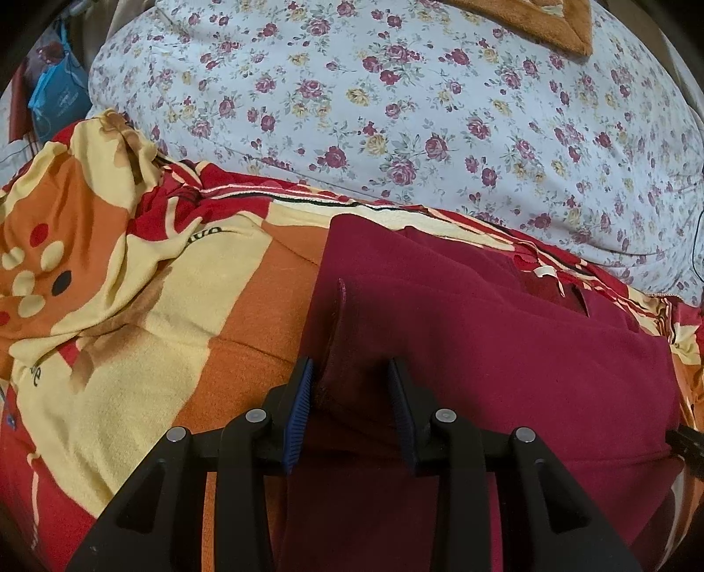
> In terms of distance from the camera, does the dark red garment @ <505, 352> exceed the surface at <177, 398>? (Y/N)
Y
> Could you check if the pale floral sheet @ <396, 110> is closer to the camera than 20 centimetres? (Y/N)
N
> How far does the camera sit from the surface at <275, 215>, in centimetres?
approximately 25.9 centimetres
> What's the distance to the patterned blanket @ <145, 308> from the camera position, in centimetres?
approximately 14.0 centimetres
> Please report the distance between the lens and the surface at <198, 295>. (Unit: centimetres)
approximately 16.5 centimetres
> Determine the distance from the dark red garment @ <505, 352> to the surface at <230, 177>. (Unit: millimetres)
approximately 342 millimetres
